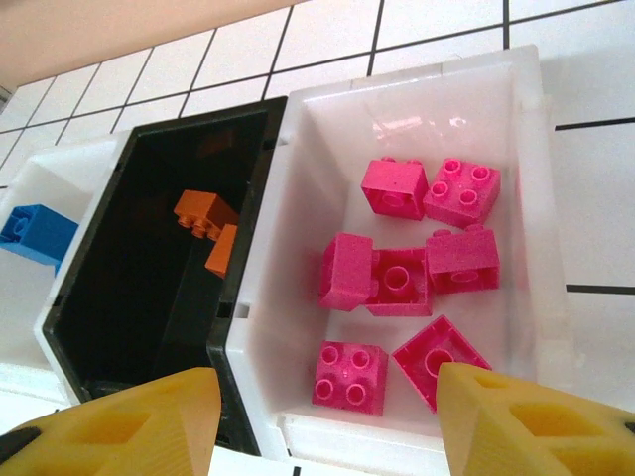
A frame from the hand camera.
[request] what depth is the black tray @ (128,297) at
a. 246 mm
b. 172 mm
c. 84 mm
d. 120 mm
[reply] a
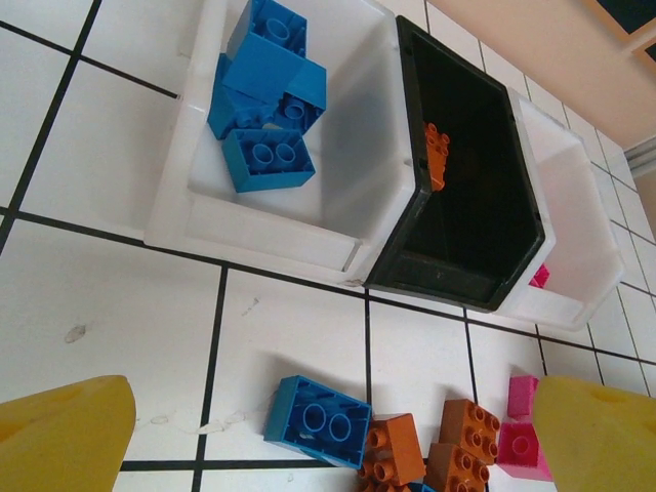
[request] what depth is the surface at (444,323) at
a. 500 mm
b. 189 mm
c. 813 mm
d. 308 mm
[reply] d
